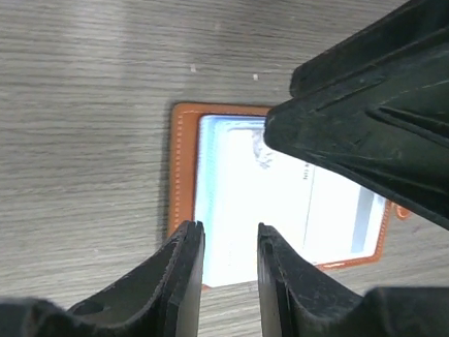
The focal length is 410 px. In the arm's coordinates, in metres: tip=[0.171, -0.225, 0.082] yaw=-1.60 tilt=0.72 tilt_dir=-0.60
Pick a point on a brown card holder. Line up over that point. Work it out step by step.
Brown card holder: at (187, 115)
Going straight down, the gripper lands at: (173, 187)
Gap right in the picture ≈ 0.008 m
Gap up in the picture ≈ 0.036 m
Picture right, in the arm's axes = (cos(yaw), sin(yaw)) = (cos(-1.60), sin(-1.60)) = (-0.029, -1.000)
Picture up, in the arm's axes = (-sin(yaw), cos(yaw)) = (1.000, -0.029)
Move = gap right · picture right + gap up · picture up = 0.008 · (-0.029, -1.000) + 0.036 · (1.000, -0.029) = (0.036, -0.009) m
Target = tip + move = (0.171, -0.225) + (0.036, -0.009) = (0.207, -0.234) m
Distance to move = √(0.036² + (-0.009)²) = 0.037 m
Lined up before moving (within 0.02 m)? 0.037 ≥ 0.02, so no
